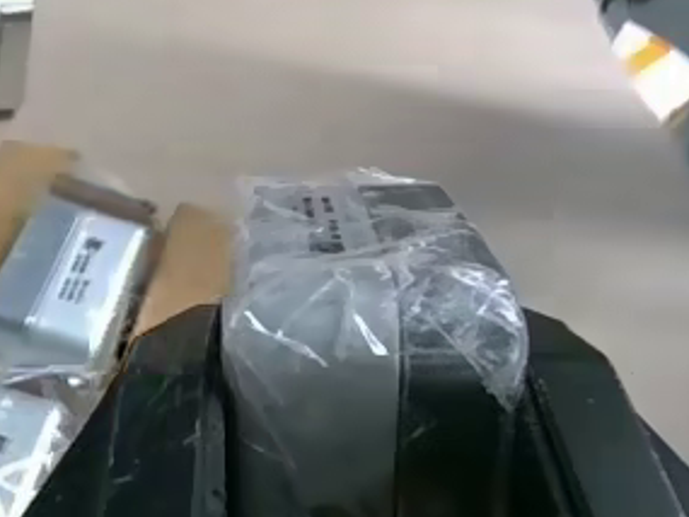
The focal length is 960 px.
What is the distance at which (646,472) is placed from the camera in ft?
0.222

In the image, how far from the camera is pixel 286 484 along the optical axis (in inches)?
2.92

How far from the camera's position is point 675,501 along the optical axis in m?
0.066

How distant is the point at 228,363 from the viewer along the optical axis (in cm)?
7.3

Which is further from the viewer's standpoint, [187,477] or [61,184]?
[61,184]

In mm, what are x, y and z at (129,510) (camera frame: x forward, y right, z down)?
(62, -14, 17)

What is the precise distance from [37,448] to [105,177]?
77mm

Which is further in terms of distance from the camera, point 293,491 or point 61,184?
point 61,184

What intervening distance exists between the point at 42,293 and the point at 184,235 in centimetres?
4.7

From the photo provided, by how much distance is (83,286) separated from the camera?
18.1cm

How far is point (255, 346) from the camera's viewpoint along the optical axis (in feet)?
0.236

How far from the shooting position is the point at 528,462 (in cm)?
7.2

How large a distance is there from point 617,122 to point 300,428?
34.3 cm

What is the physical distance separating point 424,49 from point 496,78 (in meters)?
0.031

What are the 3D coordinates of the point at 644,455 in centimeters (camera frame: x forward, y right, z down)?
(6.9, 2.1, 1.4)

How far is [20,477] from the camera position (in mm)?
148

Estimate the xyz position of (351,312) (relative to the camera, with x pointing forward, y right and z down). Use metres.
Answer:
(0.074, 0.000, 0.004)

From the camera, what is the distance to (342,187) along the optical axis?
0.095 meters

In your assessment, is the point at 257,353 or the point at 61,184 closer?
the point at 257,353

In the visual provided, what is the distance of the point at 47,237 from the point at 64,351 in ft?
0.100

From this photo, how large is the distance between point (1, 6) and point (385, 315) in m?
0.223
